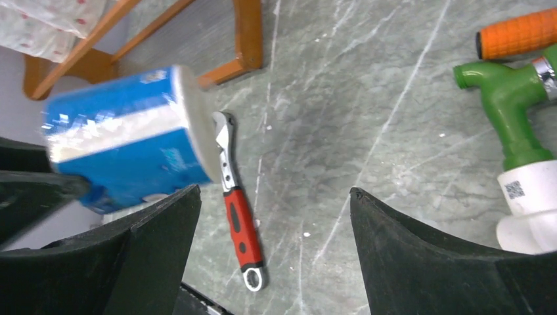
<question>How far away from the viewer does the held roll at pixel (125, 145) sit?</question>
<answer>roughly 19.8 cm</answer>
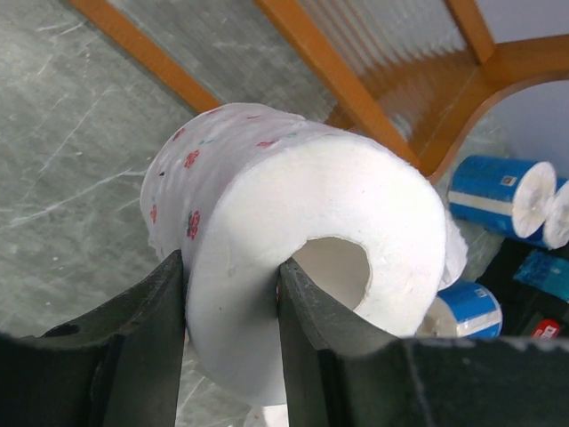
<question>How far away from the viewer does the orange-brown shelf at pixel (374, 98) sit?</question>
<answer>roughly 29.9 cm</answer>
